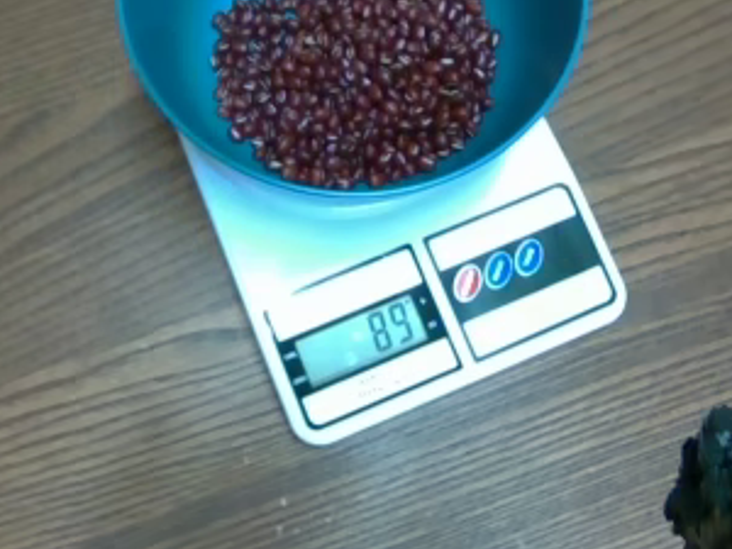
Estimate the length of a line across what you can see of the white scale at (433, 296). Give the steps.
Actual size: about 15.0 cm
Edges: (245, 297), (571, 174)
Size in pixels = sqrt((571 - 245)^2 + (297 - 174)^2) = 348 px
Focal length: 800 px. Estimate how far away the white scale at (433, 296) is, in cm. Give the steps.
Distance = focal length * actual size / size in pixels = 800 * 15.0 / 348 = 34.5 cm
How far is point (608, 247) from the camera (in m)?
0.357
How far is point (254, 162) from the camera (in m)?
0.321
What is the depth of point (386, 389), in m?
0.324
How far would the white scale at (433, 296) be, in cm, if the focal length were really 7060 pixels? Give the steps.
Distance = focal length * actual size / size in pixels = 7060 * 15.0 / 348 = 304.3 cm
